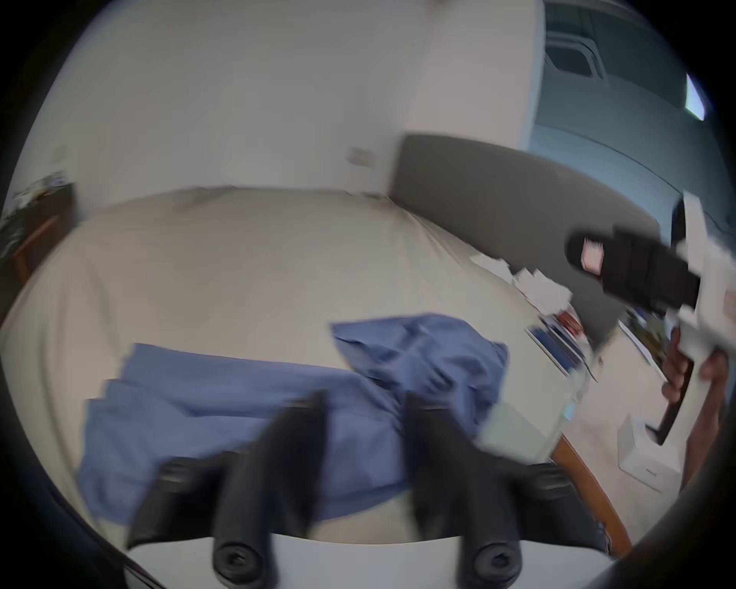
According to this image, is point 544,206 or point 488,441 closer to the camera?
point 488,441

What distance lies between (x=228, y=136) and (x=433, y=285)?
128.2 centimetres

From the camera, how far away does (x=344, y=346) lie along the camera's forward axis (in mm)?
314

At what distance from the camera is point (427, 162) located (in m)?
1.140

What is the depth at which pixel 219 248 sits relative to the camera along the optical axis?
46.7 centimetres

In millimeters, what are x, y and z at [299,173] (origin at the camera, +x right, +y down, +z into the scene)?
(-413, -735, 1136)

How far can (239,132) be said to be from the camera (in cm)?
83.5

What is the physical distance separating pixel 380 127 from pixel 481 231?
0.943 metres

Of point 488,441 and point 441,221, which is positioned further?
point 441,221

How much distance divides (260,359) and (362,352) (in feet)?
0.466

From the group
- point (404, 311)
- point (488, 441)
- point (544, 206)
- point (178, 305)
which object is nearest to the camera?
point (488, 441)

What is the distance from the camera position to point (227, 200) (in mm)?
858

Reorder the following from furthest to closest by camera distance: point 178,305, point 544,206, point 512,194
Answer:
point 512,194 → point 544,206 → point 178,305

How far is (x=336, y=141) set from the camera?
3.634 feet

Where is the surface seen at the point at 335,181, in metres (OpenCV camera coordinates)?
(-0.208, -0.731, 1.263)

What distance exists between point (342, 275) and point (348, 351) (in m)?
0.223

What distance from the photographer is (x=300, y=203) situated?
99.6cm

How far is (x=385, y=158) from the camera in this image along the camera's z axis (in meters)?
1.295

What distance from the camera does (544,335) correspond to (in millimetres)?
472

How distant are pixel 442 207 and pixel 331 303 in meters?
0.997

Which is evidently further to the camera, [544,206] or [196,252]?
[544,206]

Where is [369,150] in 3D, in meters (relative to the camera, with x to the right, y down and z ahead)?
(0.005, -0.946, 1.218)

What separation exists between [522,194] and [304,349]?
0.955 m
